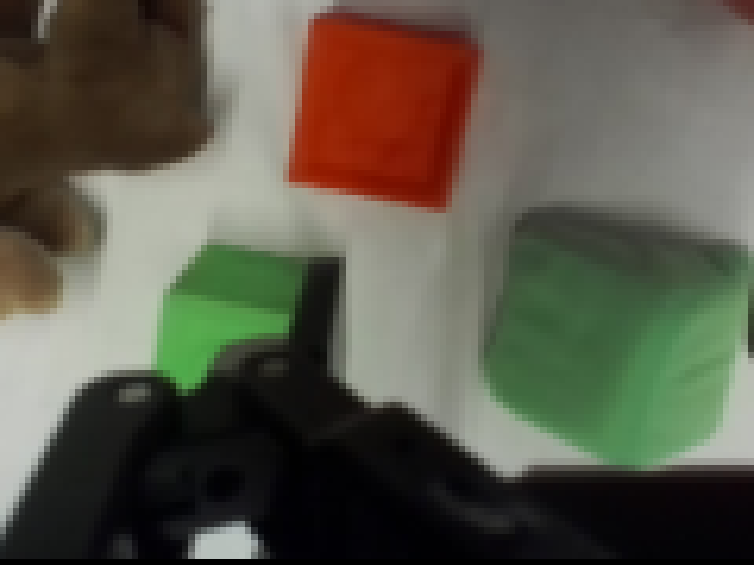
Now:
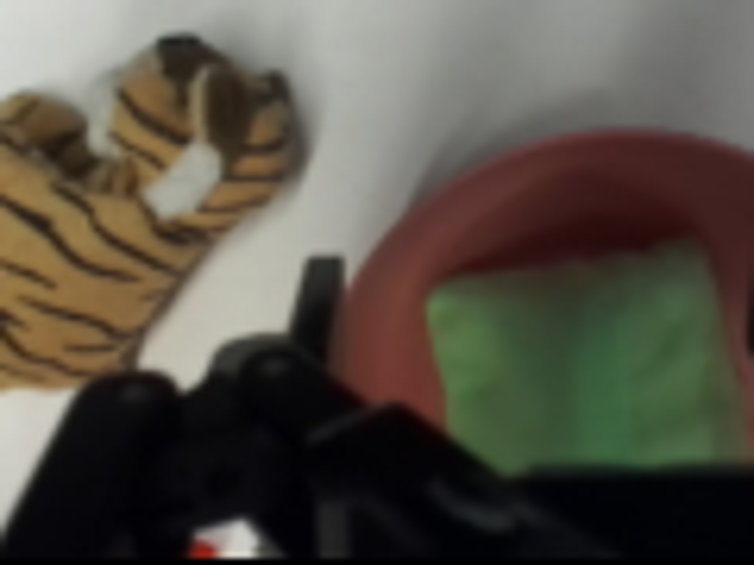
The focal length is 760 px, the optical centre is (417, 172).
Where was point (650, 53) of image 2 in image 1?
out of view
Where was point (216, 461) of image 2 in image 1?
on the gripper
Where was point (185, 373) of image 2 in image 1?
out of view
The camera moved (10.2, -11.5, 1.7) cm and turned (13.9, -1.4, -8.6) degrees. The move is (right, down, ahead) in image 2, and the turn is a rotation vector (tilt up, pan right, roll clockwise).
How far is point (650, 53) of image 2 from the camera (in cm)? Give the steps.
Same point in image 1: out of view, so can't triangulate
Depth by eye ≈ 25.9 cm
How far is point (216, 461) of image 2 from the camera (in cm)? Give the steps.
Same point in image 1: it moves with the camera, so can't triangulate
Depth by eye ≈ 9.7 cm
